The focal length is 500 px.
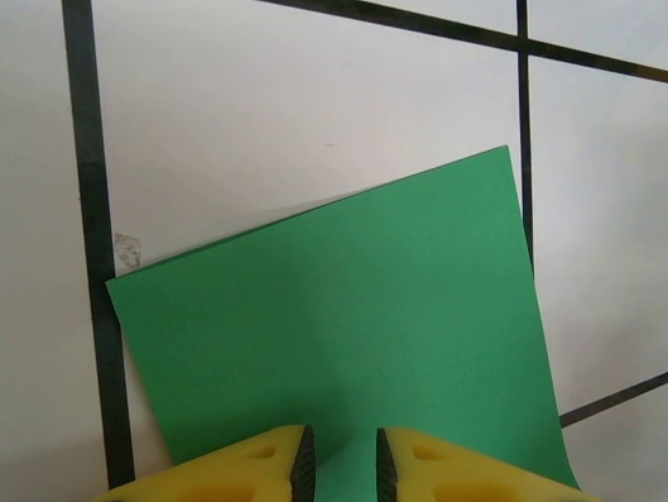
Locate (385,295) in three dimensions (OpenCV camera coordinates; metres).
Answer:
(0.011, 0.009, 0.104)

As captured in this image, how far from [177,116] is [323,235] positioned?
0.033 metres

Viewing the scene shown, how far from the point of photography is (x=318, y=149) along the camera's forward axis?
0.313 ft

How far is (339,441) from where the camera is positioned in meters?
0.099

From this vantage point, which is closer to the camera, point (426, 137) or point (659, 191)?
point (426, 137)

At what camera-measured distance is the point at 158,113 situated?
0.263 ft

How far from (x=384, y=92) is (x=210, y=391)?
2.64 inches

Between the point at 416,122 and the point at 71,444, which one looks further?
the point at 416,122

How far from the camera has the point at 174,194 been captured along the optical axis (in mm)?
82

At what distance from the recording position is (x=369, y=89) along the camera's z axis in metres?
0.101

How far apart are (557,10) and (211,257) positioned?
0.369 feet

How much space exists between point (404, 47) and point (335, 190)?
3.5 cm

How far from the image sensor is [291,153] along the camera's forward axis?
92 mm

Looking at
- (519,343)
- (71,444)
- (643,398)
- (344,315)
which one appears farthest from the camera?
(643,398)

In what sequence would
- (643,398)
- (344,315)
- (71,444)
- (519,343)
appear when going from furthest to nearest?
(643,398), (519,343), (344,315), (71,444)

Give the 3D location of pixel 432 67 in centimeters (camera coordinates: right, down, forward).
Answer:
(2.1, -4.0, 11.0)

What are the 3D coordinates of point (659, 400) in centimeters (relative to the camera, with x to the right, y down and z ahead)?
(11.0, 5.0, 16.5)

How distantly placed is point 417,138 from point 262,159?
0.120 feet

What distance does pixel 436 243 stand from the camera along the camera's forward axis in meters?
0.111

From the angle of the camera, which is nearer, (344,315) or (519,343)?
(344,315)

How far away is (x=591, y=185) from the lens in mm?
141

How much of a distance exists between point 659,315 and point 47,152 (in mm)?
179

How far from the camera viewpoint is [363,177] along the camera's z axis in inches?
3.96
